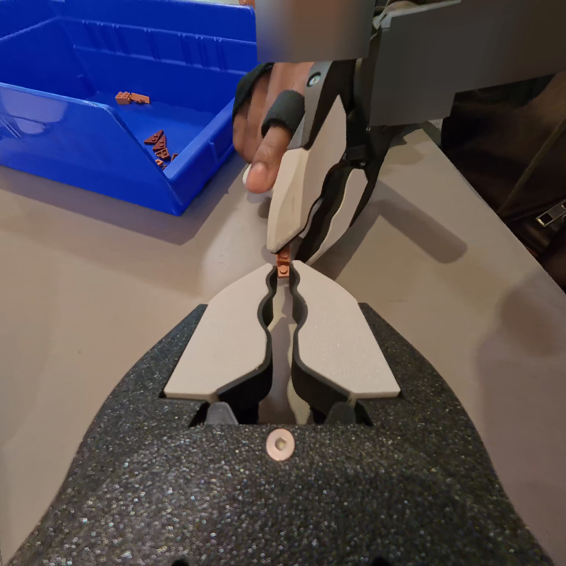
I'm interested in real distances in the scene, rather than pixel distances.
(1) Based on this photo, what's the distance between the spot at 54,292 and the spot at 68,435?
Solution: 11.4 cm.
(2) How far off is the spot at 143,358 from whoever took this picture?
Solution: 7.3 cm.
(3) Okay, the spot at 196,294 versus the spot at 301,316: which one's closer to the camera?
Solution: The spot at 301,316.
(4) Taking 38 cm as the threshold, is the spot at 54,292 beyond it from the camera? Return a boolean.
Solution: False
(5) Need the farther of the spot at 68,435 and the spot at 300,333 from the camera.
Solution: The spot at 68,435.
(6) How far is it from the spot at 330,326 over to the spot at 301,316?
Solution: 1.7 cm.
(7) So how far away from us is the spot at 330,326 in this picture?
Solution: 8.4 cm.
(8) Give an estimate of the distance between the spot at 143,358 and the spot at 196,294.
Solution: 12.6 cm.
